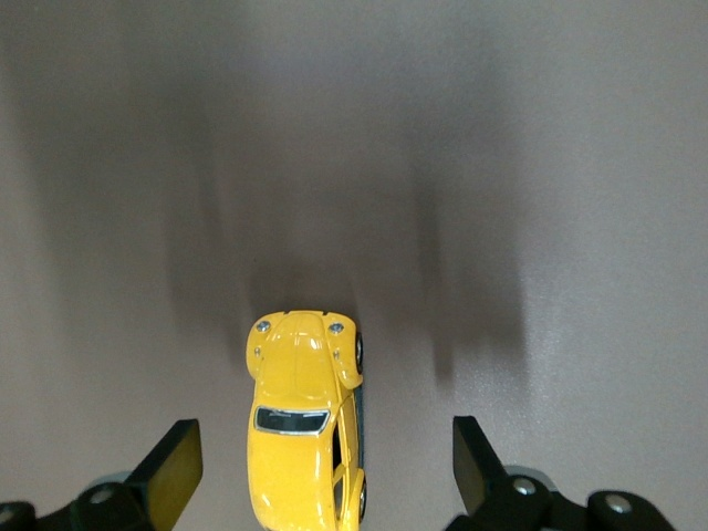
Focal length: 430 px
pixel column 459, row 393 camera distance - 17.4cm
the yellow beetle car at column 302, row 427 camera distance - 15.1cm
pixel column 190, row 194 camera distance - 18.6cm
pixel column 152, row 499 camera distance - 11.3cm
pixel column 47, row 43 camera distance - 18.8cm
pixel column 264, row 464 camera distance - 15.3cm
